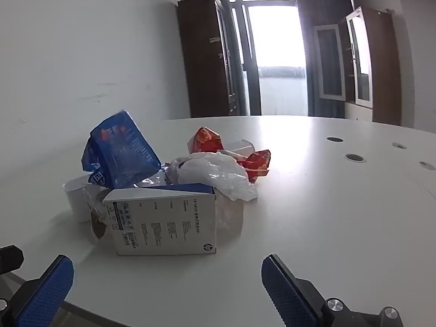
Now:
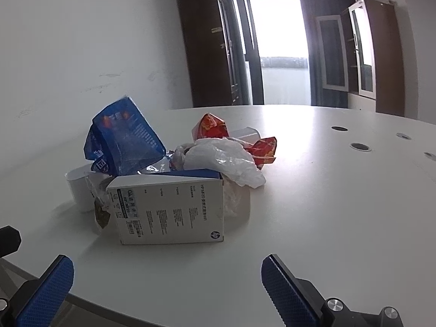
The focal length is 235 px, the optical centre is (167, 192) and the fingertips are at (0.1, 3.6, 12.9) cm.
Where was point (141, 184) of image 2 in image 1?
[136, 198]
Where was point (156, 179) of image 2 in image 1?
[150, 192]
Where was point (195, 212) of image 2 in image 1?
[188, 225]
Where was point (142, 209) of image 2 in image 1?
[137, 222]
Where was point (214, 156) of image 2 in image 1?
[207, 171]
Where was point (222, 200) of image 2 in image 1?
[215, 214]
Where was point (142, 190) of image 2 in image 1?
[137, 204]
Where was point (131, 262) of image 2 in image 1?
[126, 272]
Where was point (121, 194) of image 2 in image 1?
[117, 207]
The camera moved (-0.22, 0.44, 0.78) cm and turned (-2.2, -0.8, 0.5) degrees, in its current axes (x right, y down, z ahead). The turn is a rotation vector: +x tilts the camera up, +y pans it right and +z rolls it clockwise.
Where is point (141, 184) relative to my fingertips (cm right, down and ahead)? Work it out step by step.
In image 1: (136, 198)
Lens distortion: small
Without the rotation = (136, 198) rotated by (2.2, 0.8, -0.5) degrees = (139, 189)
Parallax in y = 189 - 184 = 5 px, too small to triangulate
Estimated depth ≈ 22.4 cm
Right of the camera = (x - centre x) × depth / focal length = (141 - 167) × 22.4 / 235 = -2.5 cm
Down from the camera = (y - centre y) × depth / focal length = (184 - 192) × 22.4 / 235 = -0.8 cm
Offset = (right, down, depth) - fingertips = (-2.5, -0.8, 22.4) - (0.1, 3.6, 12.9) = (-2.6, -4.4, 9.5) cm
Is that point where the fingertips would close? no
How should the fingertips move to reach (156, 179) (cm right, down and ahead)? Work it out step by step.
In image 1: (150, 192)
Lens distortion: small
Without the rotation = (150, 192) rotated by (2.2, 0.8, -0.5) degrees = (153, 183)
Parallax in y = 183 - 179 = 4 px, too small to triangulate
Estimated depth ≈ 22.9 cm
Right of the camera = (x - centre x) × depth / focal length = (156 - 167) × 22.9 / 235 = -1.1 cm
Down from the camera = (y - centre y) × depth / focal length = (179 - 192) × 22.9 / 235 = -1.3 cm
Offset = (right, down, depth) - fingertips = (-1.1, -1.3, 22.9) - (0.1, 3.6, 12.9) = (-1.2, -4.9, 10.0) cm
Is that point where the fingertips would close? no
